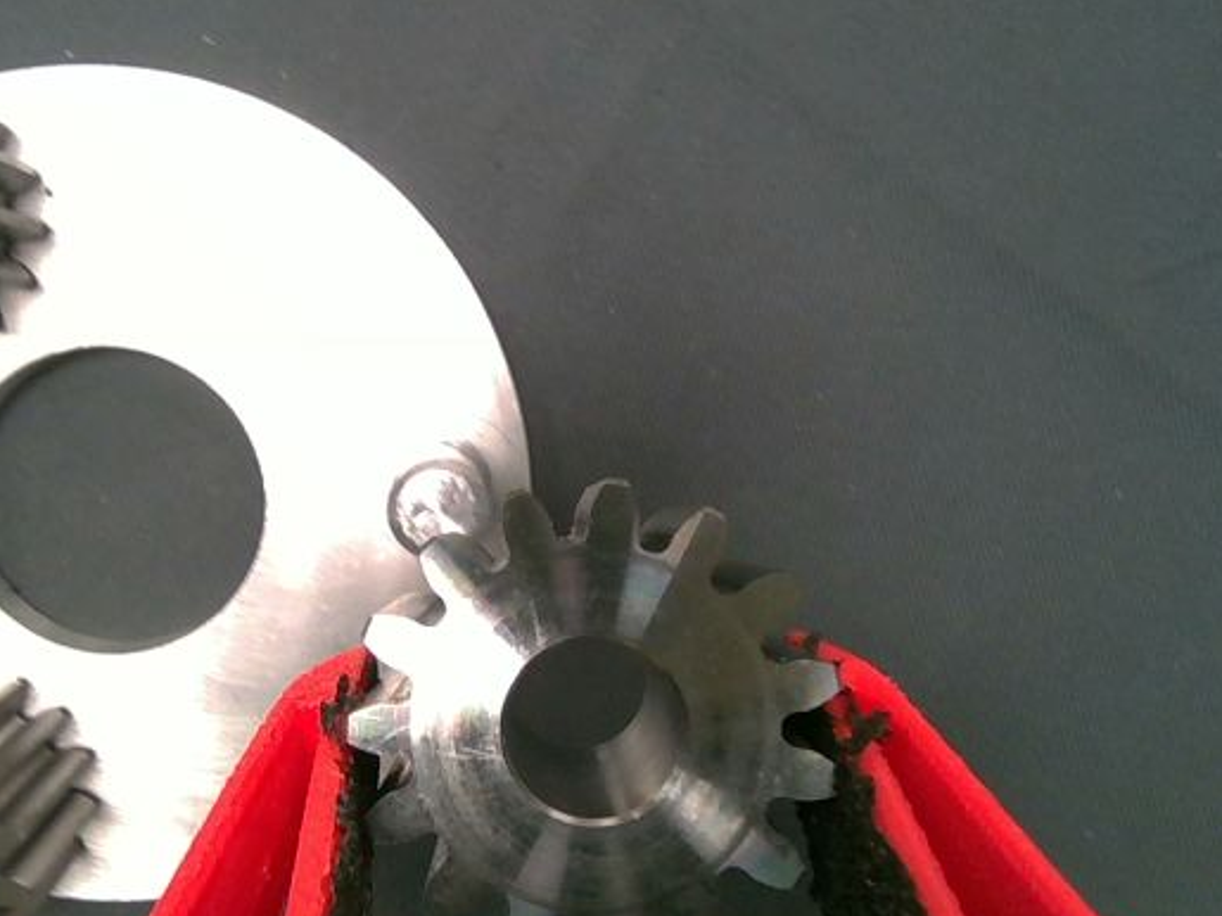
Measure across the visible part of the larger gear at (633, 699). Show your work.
True span ≈ 4.0 cm
Edges: (375, 824), (787, 625)
Span in the image = √((787 - 375)² + (824 - 625)²) = 458 px
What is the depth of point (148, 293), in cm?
14.4
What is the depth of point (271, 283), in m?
0.14
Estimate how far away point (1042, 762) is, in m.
0.17
